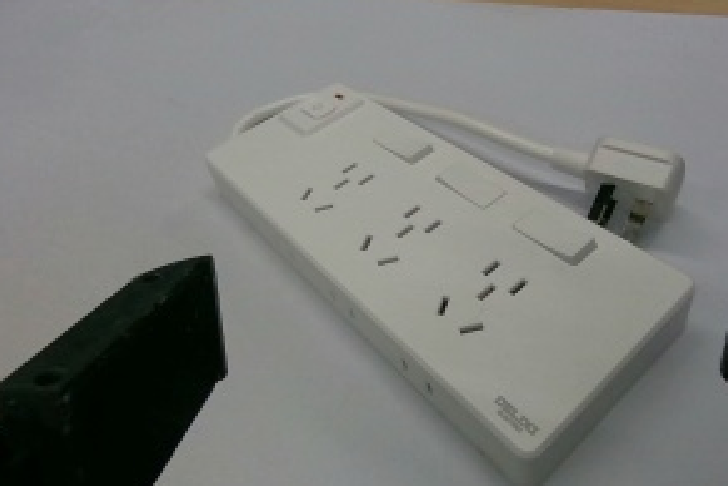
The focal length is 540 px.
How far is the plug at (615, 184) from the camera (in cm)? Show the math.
Actual size ≈ 3.6 cm
Opposite edges: (584, 174), (672, 203)
Size in the image = √((672 - 584)² + (203 - 174)²) = 93 px
Depth = focal length · actual size / size in the image = 540 · 3.6 / 93 = 20.9 cm
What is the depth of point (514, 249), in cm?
19.9
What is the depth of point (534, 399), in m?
0.159
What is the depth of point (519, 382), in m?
0.163
